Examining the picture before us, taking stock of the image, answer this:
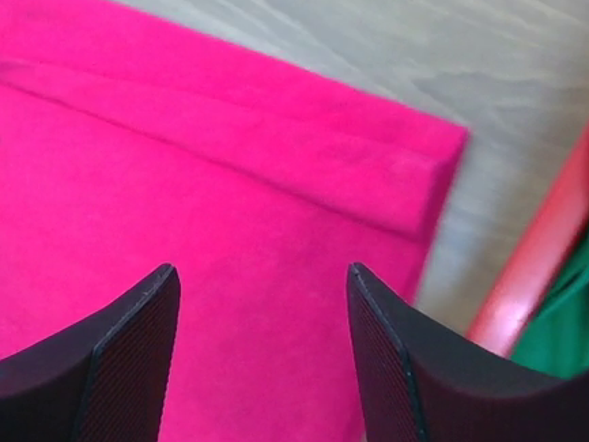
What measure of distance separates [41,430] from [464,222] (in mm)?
220

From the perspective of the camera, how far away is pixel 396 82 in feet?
0.874

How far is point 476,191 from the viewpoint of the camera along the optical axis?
0.254 metres

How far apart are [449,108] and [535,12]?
0.061 metres

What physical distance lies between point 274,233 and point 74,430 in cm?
19.7

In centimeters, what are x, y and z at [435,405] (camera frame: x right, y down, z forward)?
(1.7, 2.2, 6.3)

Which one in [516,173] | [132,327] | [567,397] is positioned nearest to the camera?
[567,397]

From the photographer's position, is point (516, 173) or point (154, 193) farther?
point (154, 193)

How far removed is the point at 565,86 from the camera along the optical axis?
0.250 m

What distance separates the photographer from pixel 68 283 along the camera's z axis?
0.292 m

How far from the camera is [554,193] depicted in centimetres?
17.5

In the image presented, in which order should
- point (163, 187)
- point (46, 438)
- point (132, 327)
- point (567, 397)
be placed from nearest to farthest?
point (567, 397), point (46, 438), point (132, 327), point (163, 187)

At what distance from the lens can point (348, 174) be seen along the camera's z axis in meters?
0.261

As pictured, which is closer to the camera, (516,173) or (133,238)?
(516,173)

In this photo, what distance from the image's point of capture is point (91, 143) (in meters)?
0.297

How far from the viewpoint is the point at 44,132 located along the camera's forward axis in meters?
0.304

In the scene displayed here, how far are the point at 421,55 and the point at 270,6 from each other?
86 mm

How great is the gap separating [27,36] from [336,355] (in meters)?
0.257

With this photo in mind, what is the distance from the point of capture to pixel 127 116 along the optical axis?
0.291 meters

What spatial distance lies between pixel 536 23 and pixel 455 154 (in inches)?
2.99

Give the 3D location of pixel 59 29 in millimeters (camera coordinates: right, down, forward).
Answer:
(-139, -113, 306)

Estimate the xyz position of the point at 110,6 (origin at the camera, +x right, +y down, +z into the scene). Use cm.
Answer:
(-10.6, -12.4, 30.0)

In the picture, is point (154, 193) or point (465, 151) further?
point (154, 193)
